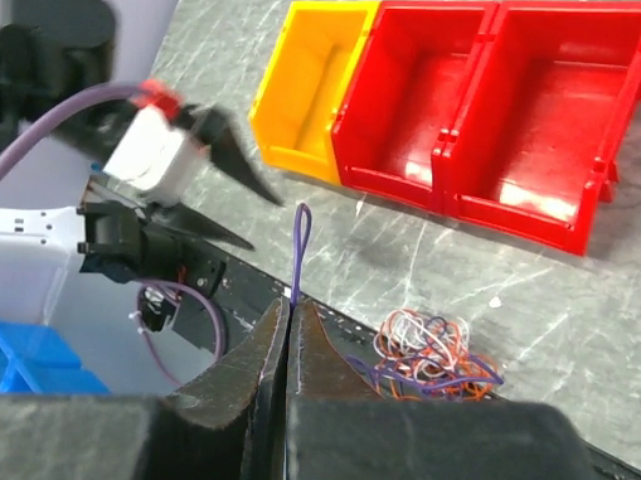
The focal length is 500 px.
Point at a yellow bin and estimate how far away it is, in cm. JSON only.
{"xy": [321, 39], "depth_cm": 58.7}
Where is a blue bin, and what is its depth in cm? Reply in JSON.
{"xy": [11, 358], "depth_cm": 68.3}
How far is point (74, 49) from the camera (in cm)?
29.9
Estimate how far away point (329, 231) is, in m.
0.56
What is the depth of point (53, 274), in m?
0.88
